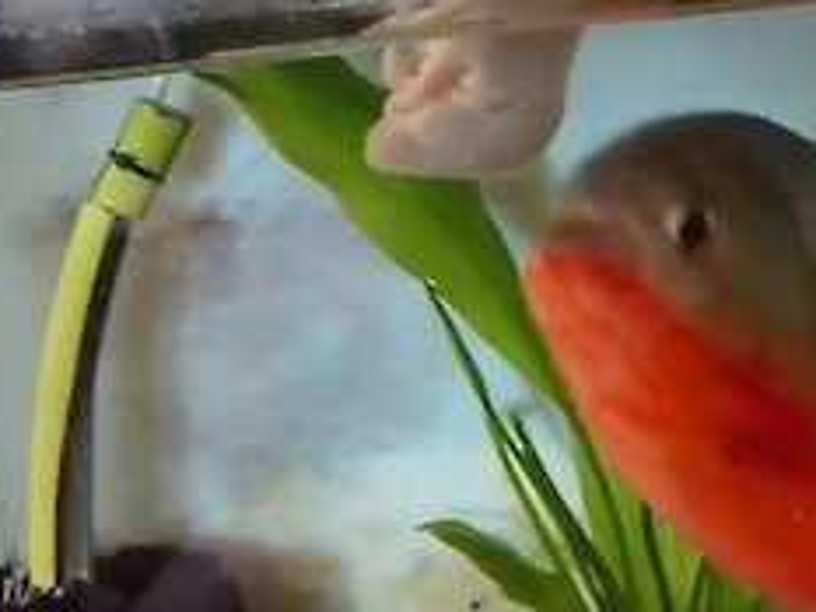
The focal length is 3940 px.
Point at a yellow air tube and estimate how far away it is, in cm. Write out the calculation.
Position in the image: (82, 344)
Edges: (33, 589), (141, 99)
Span in pixels = √((141 - 33)² + (589 - 99)²) = 502 px
Real span ≈ 12.6 cm
Distance from the camera = focal length × real span / span in pixels = 3940 × 12.6 / 502 = 98.9 cm
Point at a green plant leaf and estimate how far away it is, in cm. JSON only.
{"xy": [597, 550], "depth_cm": 94.7}
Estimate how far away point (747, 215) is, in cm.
74.1
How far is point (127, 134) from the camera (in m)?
0.95
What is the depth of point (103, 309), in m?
0.99
